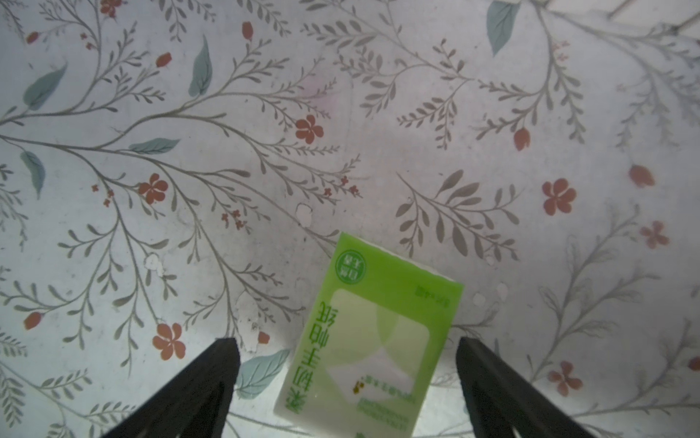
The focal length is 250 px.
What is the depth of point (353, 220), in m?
0.126
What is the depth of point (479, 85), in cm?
12.7
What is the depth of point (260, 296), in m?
0.127
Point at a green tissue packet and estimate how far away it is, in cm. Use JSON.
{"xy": [358, 377], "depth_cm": 9.7}
